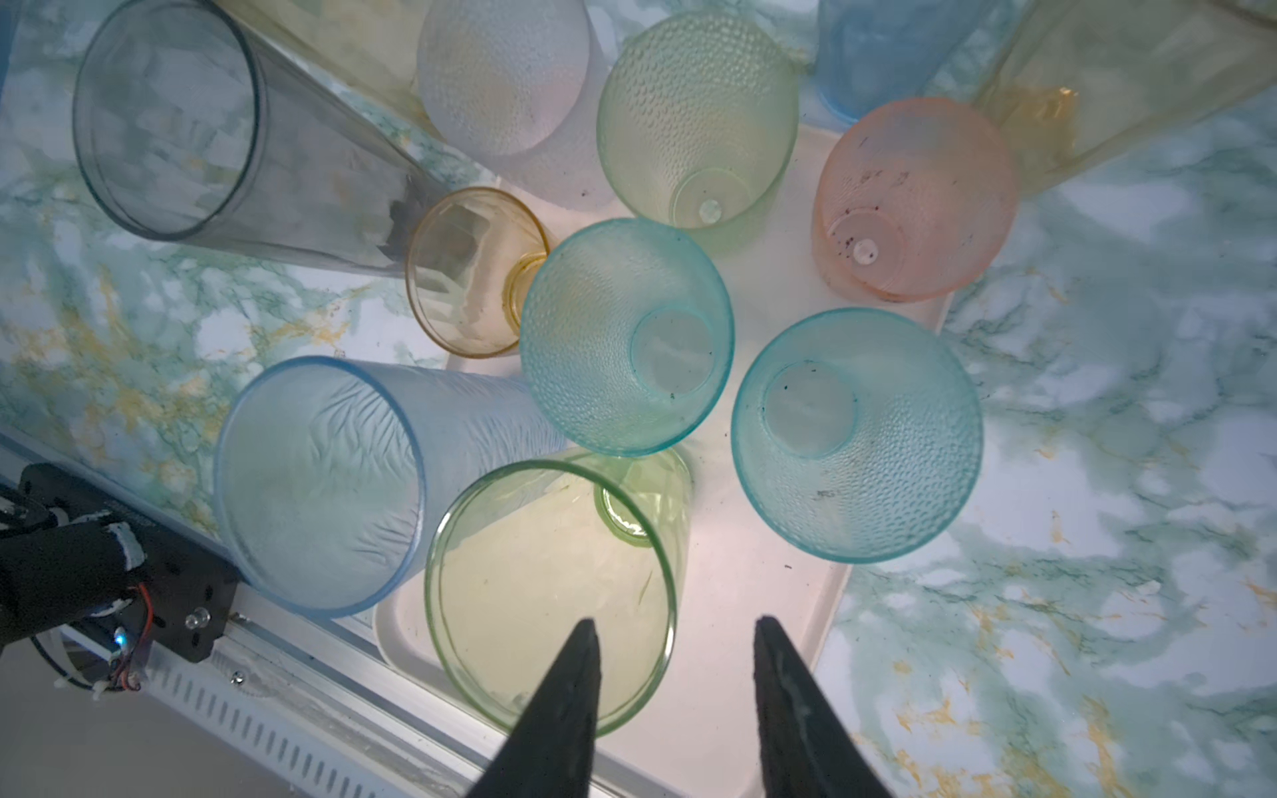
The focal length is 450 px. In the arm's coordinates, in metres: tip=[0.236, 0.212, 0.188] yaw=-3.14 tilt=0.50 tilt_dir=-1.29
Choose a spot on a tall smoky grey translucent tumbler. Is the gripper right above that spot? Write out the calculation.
Tall smoky grey translucent tumbler: pixel (170, 70)
Spot straight below the gripper: (712, 478)
Error right in the picture ≈ -0.209 m
Error up in the picture ≈ 0.167 m
Picture right, in the arm's axes = (cos(yaw), sin(yaw)) = (cos(-3.14), sin(-3.14)) = (-1.000, -0.002)
Picture up, in the arm's axes = (-sin(yaw), cos(yaw)) = (0.002, -1.000)
Move = error right × picture right + error up × picture up = -0.209 × (-1.000, -0.002) + 0.167 × (0.002, -1.000) = (0.209, -0.167) m
Goal = tip + move = (0.236, 0.212) + (0.209, -0.167) = (0.445, 0.045) m
Length of the move = √(0.209² + (-0.167)²) = 0.268 m
Lined up (within 0.02 m)? 0.268 ≥ 0.02, so no
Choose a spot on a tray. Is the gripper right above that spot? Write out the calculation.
Tray: pixel (689, 743)
Spot straight below the gripper: (712, 478)
Error right in the picture ≈ -0.015 m
Error up in the picture ≈ -0.154 m
Picture right, in the arm's axes = (cos(yaw), sin(yaw)) = (cos(-3.14), sin(-3.14)) = (-1.000, -0.002)
Picture up, in the arm's axes = (-sin(yaw), cos(yaw)) = (0.002, -1.000)
Move = error right × picture right + error up × picture up = -0.015 × (-1.000, -0.002) + (-0.154) × (0.002, -1.000) = (0.015, 0.154) m
Goal = tip + move = (0.236, 0.212) + (0.015, 0.154) = (0.251, 0.366) m
Length of the move = √(0.015² + 0.154²) = 0.155 m
Lined up (within 0.02 m)? 0.155 ≥ 0.02, so no
